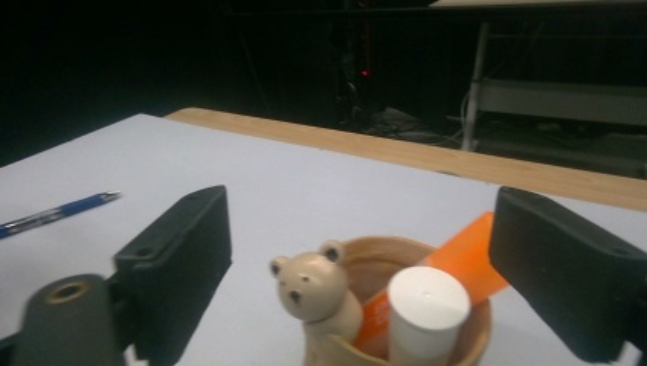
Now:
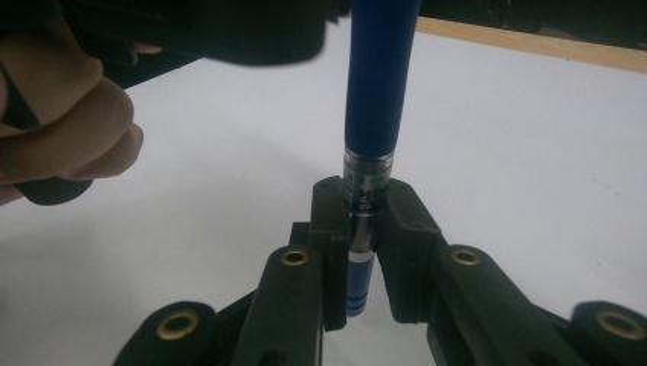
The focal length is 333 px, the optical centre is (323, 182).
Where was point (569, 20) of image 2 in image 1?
[401, 102]
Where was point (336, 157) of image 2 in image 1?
[107, 255]
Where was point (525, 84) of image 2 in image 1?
[286, 171]
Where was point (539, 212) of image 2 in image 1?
[254, 278]
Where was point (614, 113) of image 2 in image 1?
[335, 189]
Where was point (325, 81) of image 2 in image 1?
[127, 181]
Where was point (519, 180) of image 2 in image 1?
[250, 253]
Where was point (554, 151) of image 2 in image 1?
[284, 225]
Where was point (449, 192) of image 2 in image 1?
hidden
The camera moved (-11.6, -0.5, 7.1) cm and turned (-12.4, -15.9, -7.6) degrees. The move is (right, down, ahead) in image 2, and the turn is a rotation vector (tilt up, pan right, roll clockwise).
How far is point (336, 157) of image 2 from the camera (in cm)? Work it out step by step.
In image 1: (107, 255)
Lens distortion: small
Corrected for the turn = (107, 255) rotated by (12.4, 15.9, 7.6) degrees = (221, 158)
Parallax in x = 221 - 336 = -115 px
Pixels from centre = 221 - 323 = -102 px
Depth = (focal length × move right - pixels from centre × move ahead) / parallax = (333 × (-11.6) - (-102) × 7.1) / (-115) = (-3862.8 - (-724.2)) / (-115) = -3138.6 / (-115) = 27.3 cm
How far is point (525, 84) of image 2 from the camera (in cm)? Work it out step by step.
In image 1: (286, 171)
Lens distortion: small
Corrected for the turn = (286, 171) rotated by (12.4, 15.9, 7.6) degrees = (386, 98)
Parallax in x = 386 - 525 = -139 px
Pixels from centre = 386 - 323 = 63 px
Depth = (focal length × move right - pixels from centre × move ahead) / parallax = (333 × (-11.6) - 63 × 7.1) / (-139) = (-3862.8 - 447.3) / (-139) = -4310.1 / (-139) = 31.0 cm
